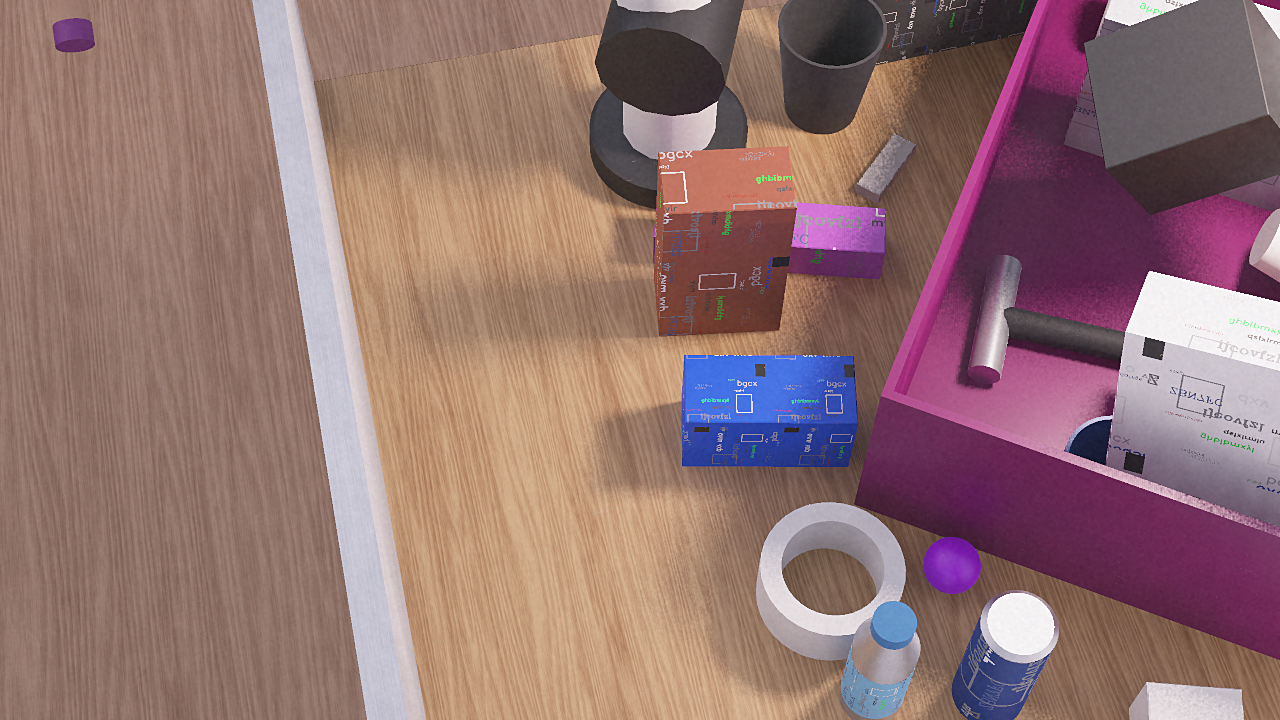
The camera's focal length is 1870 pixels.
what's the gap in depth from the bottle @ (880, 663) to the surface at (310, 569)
1.01 m
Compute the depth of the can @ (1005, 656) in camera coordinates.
1.25 m
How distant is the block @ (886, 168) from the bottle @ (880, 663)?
0.50 m
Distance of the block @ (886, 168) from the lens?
1.61 m
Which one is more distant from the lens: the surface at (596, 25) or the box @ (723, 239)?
the surface at (596, 25)
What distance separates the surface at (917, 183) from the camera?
1.62 m
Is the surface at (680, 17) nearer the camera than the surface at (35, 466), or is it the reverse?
the surface at (680, 17)
